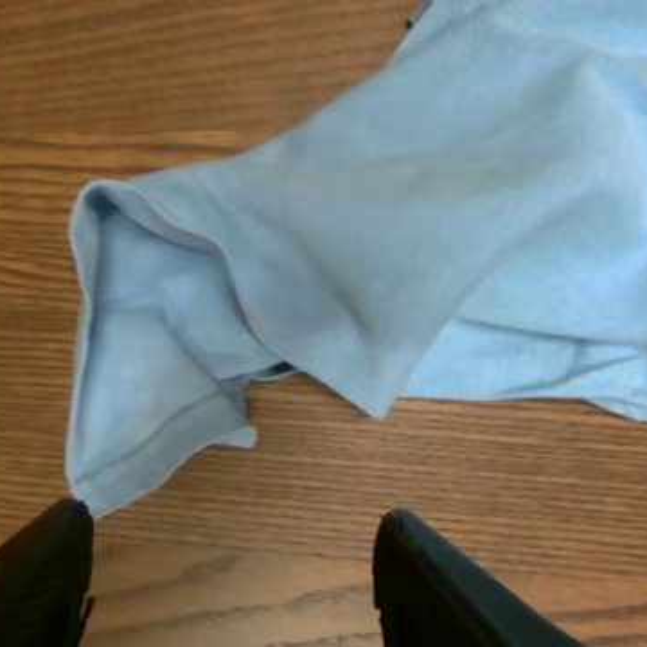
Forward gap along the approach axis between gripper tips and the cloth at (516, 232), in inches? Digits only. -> 4.1
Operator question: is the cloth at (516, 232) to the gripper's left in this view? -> No.
